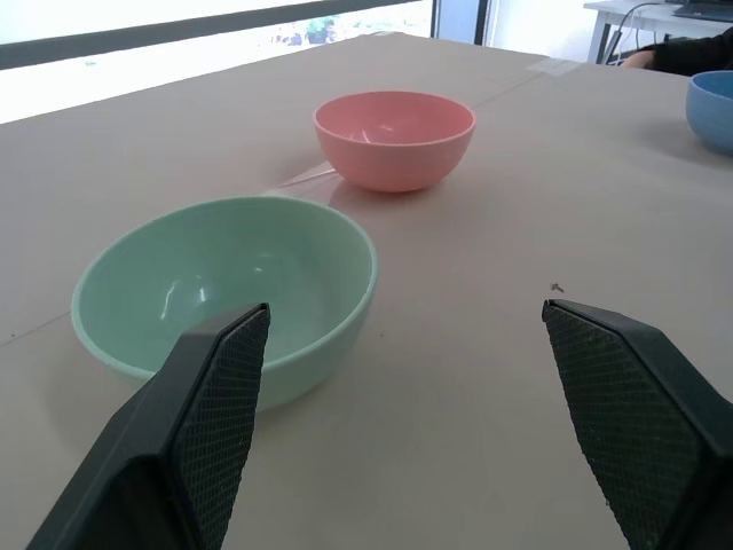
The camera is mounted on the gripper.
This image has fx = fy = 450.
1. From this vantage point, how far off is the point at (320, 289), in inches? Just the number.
9.8
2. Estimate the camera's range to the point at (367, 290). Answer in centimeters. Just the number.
19.0
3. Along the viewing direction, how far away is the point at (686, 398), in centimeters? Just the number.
6.3
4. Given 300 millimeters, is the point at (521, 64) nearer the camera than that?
No.
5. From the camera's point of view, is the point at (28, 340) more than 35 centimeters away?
No.
